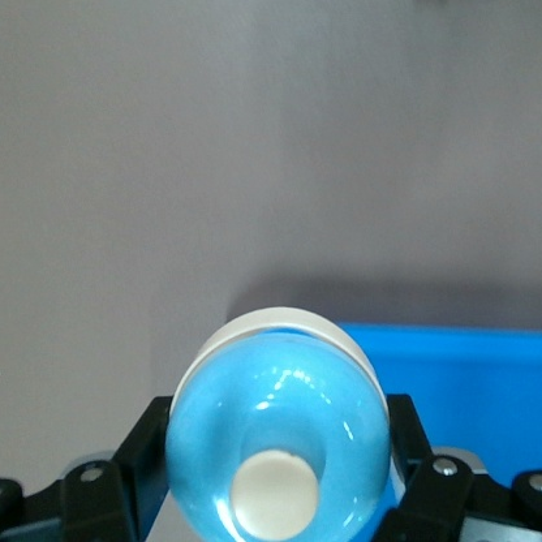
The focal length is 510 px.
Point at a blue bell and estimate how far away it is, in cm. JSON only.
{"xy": [279, 437], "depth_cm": 11.6}
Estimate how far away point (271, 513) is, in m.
0.111
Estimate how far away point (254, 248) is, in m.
0.282
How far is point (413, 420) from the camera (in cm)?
13.6
